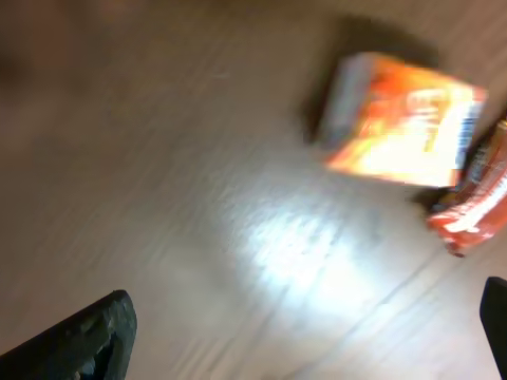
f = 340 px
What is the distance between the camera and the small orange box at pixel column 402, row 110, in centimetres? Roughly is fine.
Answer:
It's roughly 15 cm from the lens.
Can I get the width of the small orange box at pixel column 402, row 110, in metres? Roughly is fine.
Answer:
My estimate is 0.07 m.
